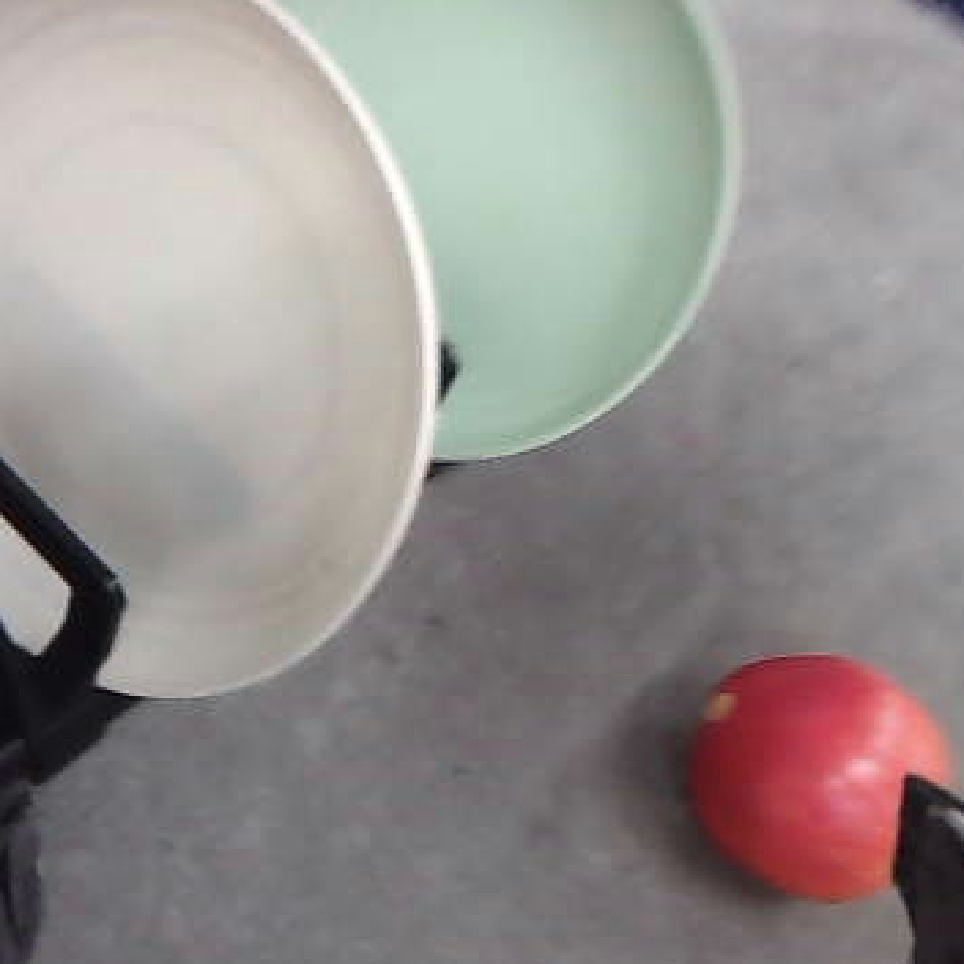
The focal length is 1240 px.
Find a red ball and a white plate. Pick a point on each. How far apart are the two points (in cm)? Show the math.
Red ball: pixel (809, 740), depth ≈ 40.5 cm
White plate: pixel (127, 225), depth ≈ 37.0 cm
Difference across the image ≈ 26.5 cm
Depth difference = 40.5 - 37.0 = 3.5 cm
Straight-line distance = sqrt(difference across the image^2 + depth difference^2) = sqrt(26.5^2 + 3.5^2) = 26.7 cm
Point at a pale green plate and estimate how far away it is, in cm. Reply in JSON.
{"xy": [524, 39], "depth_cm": 43.9}
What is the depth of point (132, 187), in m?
0.366
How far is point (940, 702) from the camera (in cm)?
54.1
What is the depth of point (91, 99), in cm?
36.2
